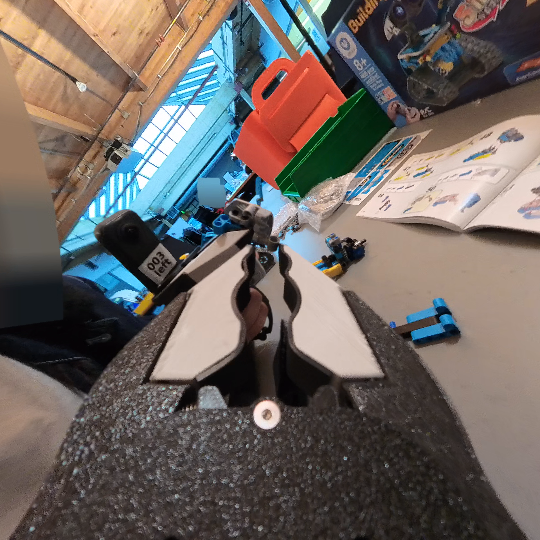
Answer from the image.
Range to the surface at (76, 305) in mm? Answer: 322 millimetres.
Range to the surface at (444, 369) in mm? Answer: 155 millimetres.
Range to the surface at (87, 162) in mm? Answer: 4210 millimetres.
